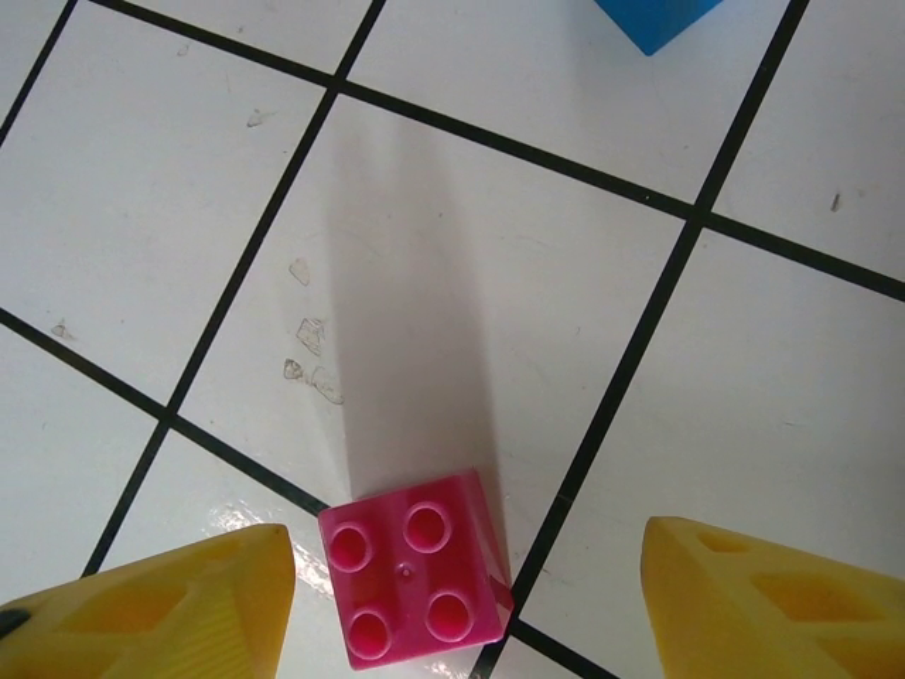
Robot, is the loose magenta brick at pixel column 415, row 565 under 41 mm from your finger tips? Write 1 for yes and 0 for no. 1
